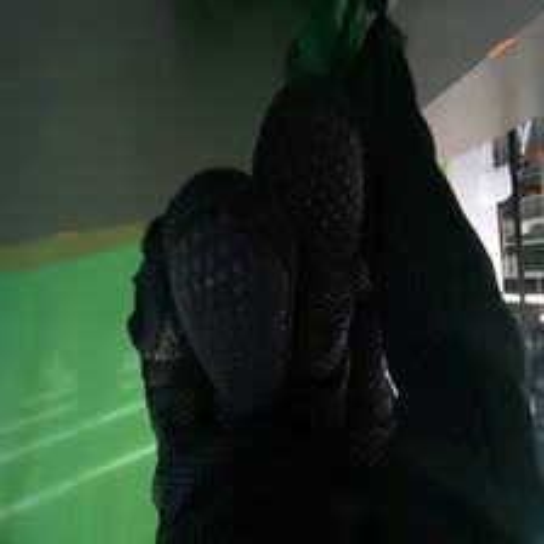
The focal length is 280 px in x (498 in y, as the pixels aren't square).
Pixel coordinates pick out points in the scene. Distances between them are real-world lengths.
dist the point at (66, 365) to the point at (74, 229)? 42.0 inches.
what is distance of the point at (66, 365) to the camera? 43.1 inches.
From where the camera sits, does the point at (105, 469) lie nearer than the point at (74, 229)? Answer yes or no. No.
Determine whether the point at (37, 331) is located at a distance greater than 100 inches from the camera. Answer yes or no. No.
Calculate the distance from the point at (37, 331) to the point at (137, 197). 45.7 inches.
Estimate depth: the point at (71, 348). 43.3 inches.
